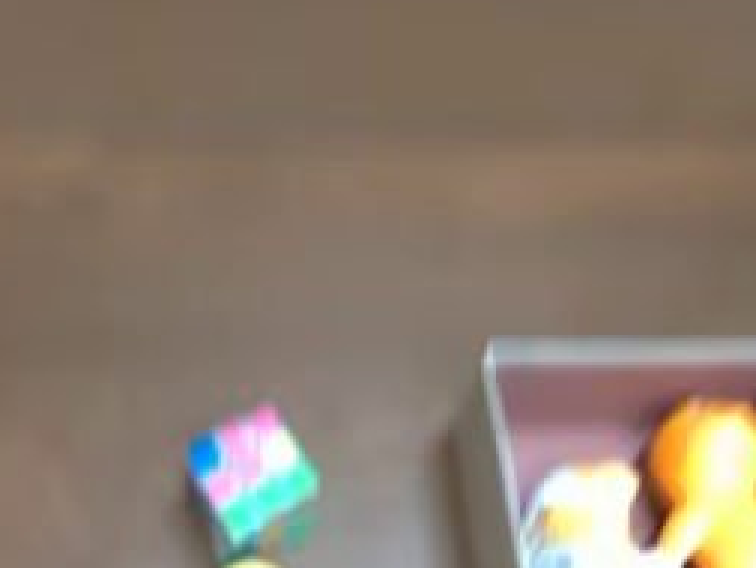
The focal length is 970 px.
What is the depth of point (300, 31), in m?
0.669
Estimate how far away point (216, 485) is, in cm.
52.2
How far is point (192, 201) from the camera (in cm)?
70.3
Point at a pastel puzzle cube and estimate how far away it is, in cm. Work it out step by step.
Pixel: (255, 479)
Edge pixels: (235, 420), (276, 544)
Apparent size = sqrt((276 - 235)^2 + (544 - 420)^2) = 131 px
Actual size: about 7.2 cm
Depth = focal length * actual size / apparent size = 970 * 7.2 / 131 = 53.3 cm
